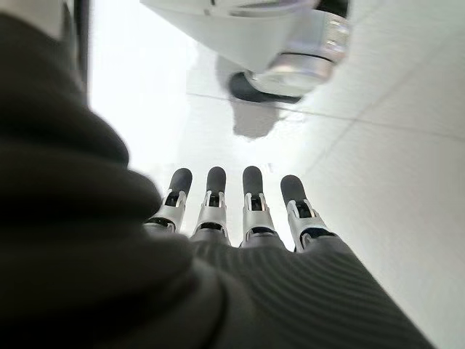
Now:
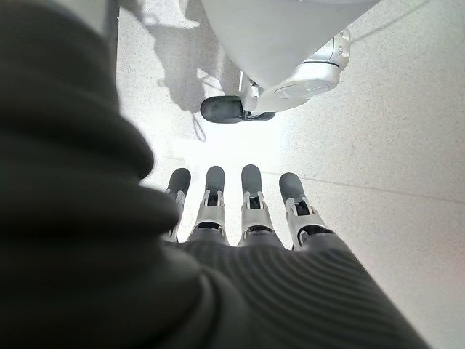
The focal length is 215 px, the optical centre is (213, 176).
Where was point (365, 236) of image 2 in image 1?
[349, 192]
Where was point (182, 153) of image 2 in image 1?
[139, 94]
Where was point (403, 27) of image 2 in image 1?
out of view
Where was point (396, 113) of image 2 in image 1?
[382, 26]
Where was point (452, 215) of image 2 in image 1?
out of view
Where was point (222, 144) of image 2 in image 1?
[179, 81]
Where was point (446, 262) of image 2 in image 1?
out of view
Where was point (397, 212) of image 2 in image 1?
[392, 160]
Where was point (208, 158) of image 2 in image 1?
[166, 97]
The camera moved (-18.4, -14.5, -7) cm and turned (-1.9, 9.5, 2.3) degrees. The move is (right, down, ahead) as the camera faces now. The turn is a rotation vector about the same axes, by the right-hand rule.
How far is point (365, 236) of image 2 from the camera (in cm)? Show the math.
Match in image 1: (349, 192)
Lens distortion: small
Corrected for the turn = (349, 192) rotated by (1.9, -9.5, -2.3) degrees = (304, 179)
Shift in x = 304 - 365 = -61 px
Pixels from centre = 304 - 213 = 91 px
Depth = (focal length * move right - pixels from centre * move ahead) / shift = (215 * (-18.4) - 91 * (-7)) / (-61) = (-3956 - (-637)) / (-61) = -3319 / (-61) = 54.4 cm
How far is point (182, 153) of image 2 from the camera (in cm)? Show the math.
Match in image 1: (139, 94)
Lens distortion: small
Corrected for the turn = (139, 94) rotated by (1.9, -9.5, -2.3) degrees = (91, 83)
Shift in x = 91 - 182 = -91 px
Pixels from centre = 91 - 213 = -122 px
Depth = (focal length * move right - pixels from centre * move ahead) / shift = (215 * (-18.4) - (-122) * (-7)) / (-91) = (-3956 - 854) / (-91) = -4810 / (-91) = 52.9 cm
